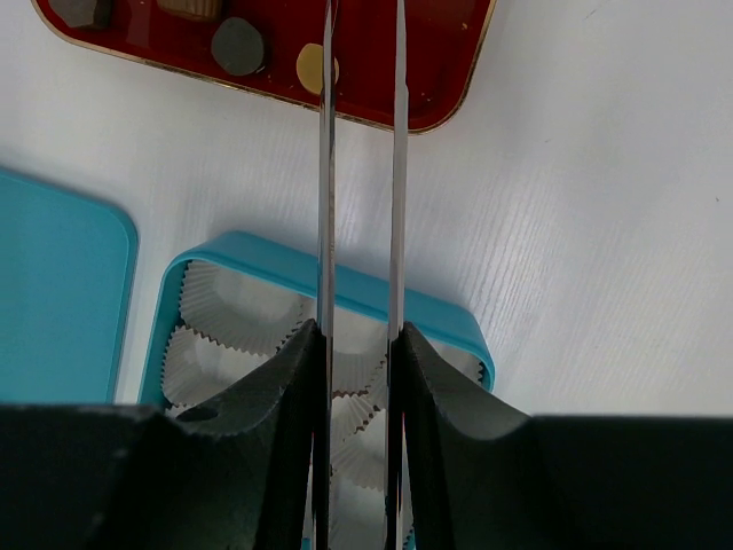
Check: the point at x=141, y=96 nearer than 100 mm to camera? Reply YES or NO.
NO

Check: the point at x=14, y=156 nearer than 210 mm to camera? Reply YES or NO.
NO

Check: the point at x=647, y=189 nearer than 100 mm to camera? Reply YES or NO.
NO

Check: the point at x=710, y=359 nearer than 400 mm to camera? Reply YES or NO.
YES

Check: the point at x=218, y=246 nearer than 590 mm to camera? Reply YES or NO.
YES

